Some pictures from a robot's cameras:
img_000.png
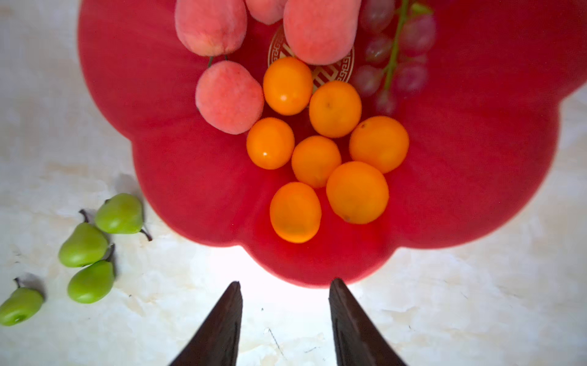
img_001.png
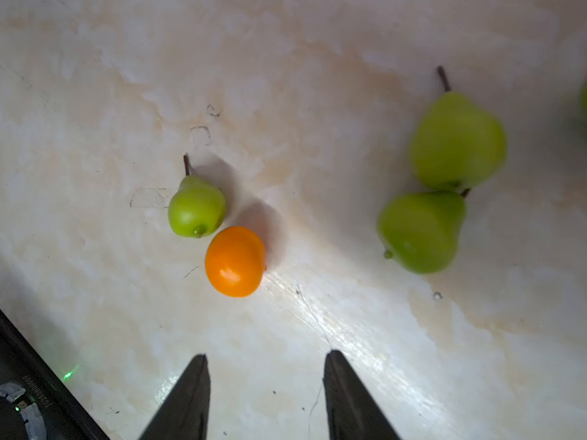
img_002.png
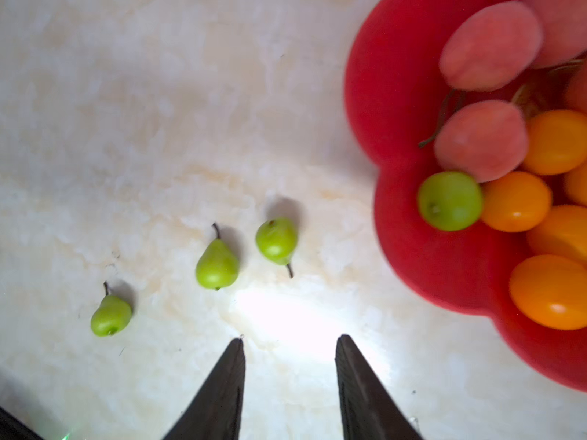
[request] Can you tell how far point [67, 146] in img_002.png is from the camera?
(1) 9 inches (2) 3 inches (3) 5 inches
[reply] (1) 9 inches
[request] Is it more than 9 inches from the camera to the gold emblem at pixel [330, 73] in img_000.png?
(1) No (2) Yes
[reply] (1) No
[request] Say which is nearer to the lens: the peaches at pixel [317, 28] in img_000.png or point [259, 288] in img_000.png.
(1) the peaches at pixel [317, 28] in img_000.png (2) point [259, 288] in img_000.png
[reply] (1) the peaches at pixel [317, 28] in img_000.png
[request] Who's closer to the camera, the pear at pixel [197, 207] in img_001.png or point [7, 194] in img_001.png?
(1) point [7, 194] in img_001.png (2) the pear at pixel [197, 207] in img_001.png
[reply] (2) the pear at pixel [197, 207] in img_001.png
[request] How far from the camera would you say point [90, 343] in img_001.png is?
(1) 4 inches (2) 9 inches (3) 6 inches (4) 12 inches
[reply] (2) 9 inches
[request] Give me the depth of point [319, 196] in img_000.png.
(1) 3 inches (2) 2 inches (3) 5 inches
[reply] (3) 5 inches
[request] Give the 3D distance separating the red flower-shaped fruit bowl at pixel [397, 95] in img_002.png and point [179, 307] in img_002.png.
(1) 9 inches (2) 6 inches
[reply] (1) 9 inches
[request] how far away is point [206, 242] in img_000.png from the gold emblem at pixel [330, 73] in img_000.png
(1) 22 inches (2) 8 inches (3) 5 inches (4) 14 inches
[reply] (3) 5 inches
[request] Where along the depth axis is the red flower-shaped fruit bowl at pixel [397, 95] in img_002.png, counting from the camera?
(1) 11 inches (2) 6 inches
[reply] (2) 6 inches
